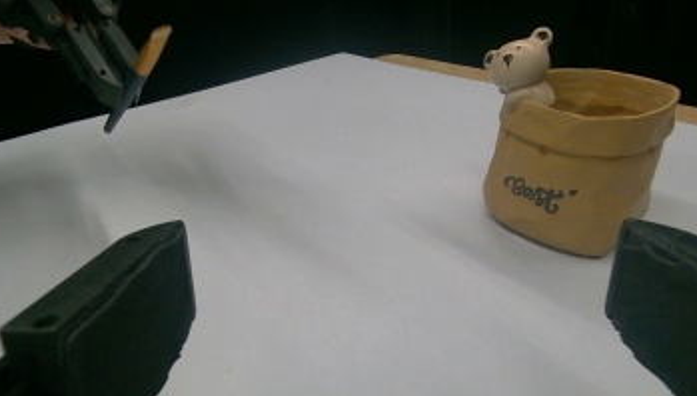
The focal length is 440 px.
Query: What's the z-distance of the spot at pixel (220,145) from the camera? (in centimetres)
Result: 41.9
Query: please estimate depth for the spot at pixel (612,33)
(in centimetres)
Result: 135.3
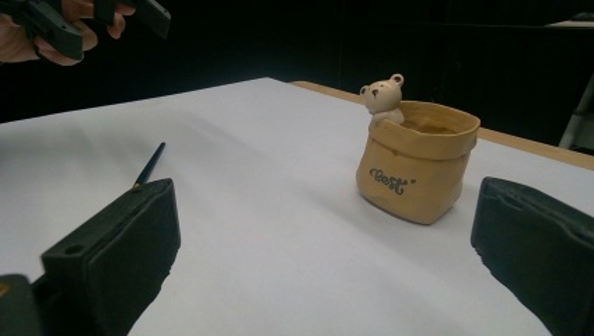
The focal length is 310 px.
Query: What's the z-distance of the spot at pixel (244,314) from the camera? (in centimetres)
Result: 17.3
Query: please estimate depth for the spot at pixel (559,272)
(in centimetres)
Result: 6.3
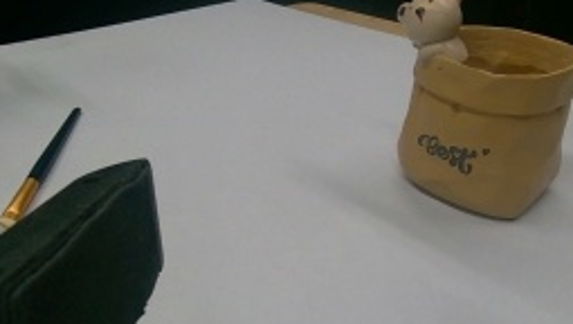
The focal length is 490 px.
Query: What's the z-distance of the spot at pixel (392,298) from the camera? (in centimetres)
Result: 20.0
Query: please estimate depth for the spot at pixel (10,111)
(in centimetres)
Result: 40.1
